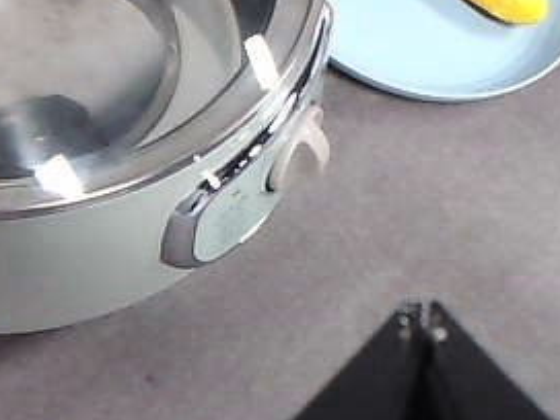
1. For the log: distance between the mint-green steamer at pixel [15, 266] and the plate at pixel [383, 21]? A rough figure will do. Say it as you would aloud.
Twenty-six centimetres.
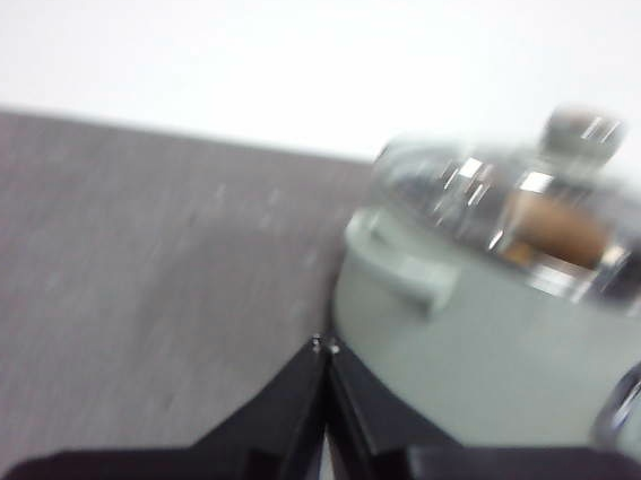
2. For the log: distance between the steamer at pixel [475, 348] and the spot at pixel [254, 424]? A rough figure will do. Say it as you would aloud.
Twenty centimetres.
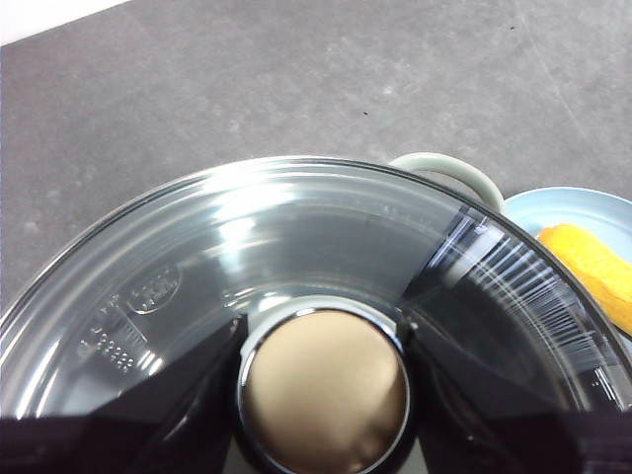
3. For the log: distance between the corn at pixel [597, 269] and the spot at pixel [276, 180]? A rough figure will do. Say it as you would aloud.
Twenty-four centimetres.
